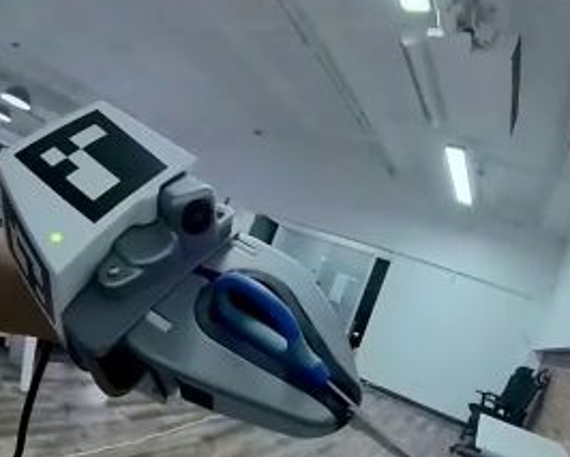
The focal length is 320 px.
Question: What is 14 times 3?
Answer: It's 42.

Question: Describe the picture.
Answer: A grey gripper with black-and-white markers holds a blue-handled tool in a white-walled room with a wooden-looking floor and a dark chair.

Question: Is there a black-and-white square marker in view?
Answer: Yes, there is.

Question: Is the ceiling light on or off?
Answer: The long ceiling light is on.

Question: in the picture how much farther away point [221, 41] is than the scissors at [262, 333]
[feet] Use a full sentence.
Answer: With the scissors at [262, 333] set to zero depth, point [221, 41] sits at 10.9 ft.

